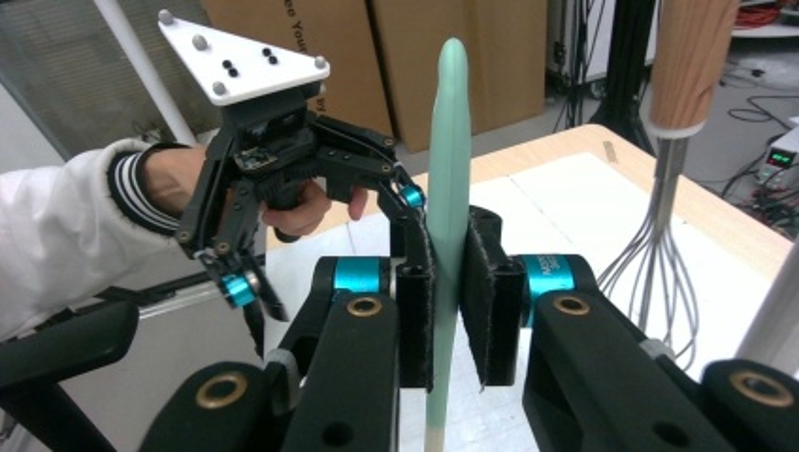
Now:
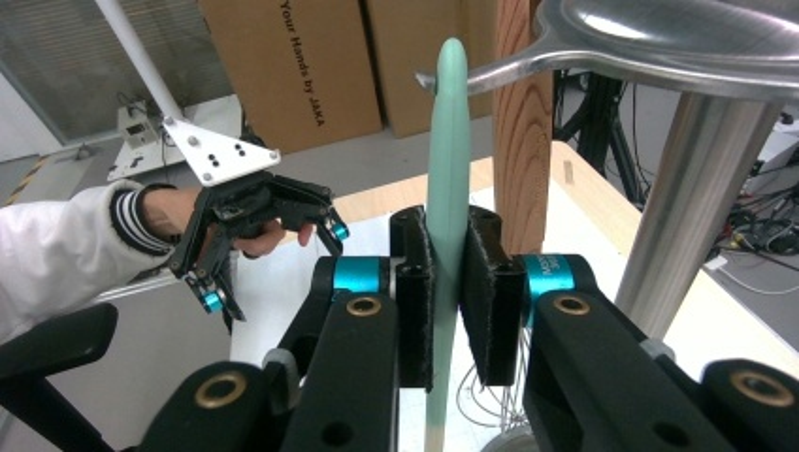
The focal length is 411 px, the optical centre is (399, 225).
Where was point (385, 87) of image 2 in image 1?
[397, 102]
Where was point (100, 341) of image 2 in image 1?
[121, 341]
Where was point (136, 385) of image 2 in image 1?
[152, 410]
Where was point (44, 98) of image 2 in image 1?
[61, 131]
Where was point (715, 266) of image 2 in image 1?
hidden
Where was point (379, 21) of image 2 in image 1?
[390, 37]
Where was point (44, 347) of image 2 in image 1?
[61, 348]
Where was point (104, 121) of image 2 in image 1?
hidden
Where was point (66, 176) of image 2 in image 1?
hidden
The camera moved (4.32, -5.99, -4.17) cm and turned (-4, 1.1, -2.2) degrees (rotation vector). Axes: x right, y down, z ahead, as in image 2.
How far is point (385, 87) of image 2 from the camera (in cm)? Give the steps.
Match in image 1: (397, 102)
Lens distortion: small
With the camera's turn undone = (397, 102) rotated by (4, -1.1, 2.2) degrees = (394, 70)
Shift in y = 70 - 87 = -17 px
Pixels from centre = 70 - 225 = -155 px
Depth = (focal length * move down - pixels from centre * move ahead) / shift = (411 * (-5.99) - (-155) * (-4.17)) / (-17) = (-2461.89 - 646.35) / (-17) = -3108.24 / (-17) = 182.8 cm
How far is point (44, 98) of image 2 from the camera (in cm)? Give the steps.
Match in image 1: (61, 131)
Lens distortion: small
With the camera's turn undone = (61, 131) rotated by (4, -1.1, 2.2) degrees = (45, 85)
Shift in y = 85 - 98 = -13 px
Pixels from centre = 85 - 225 = -140 px
Depth = (focal length * move down - pixels from centre * move ahead) / shift = (411 * (-5.99) - (-140) * (-4.17)) / (-13) = (-2461.89 - 583.8) / (-13) = -3045.69 / (-13) = 234.3 cm
